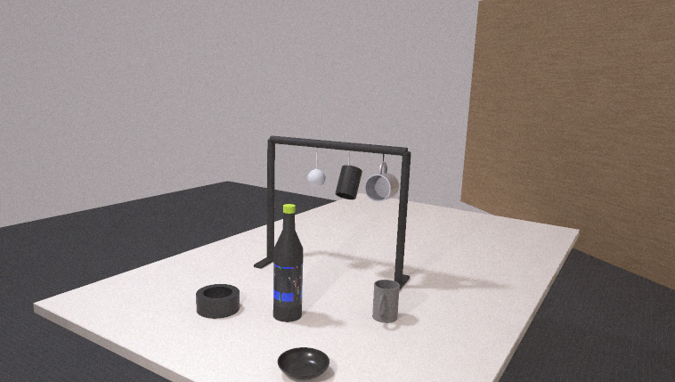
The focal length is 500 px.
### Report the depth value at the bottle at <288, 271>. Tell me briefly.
Looks like 1.26 m.

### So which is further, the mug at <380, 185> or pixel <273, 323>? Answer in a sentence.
The mug at <380, 185> is deeper.

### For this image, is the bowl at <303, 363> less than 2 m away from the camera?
Yes.

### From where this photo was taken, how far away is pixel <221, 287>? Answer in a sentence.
It's about 1.38 m away.

